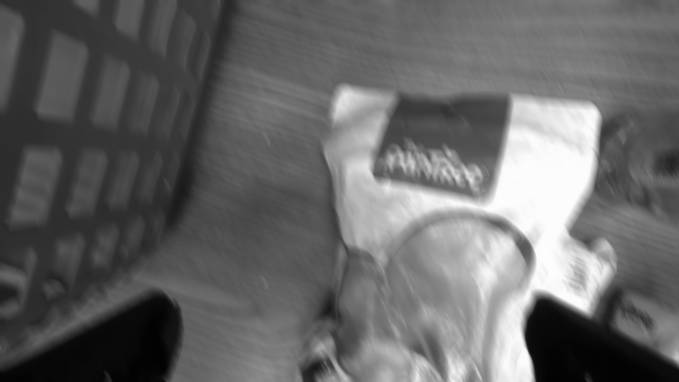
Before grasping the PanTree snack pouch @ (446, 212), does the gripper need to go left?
no
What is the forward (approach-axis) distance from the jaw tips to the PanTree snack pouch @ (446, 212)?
That'd be 10.0 cm.
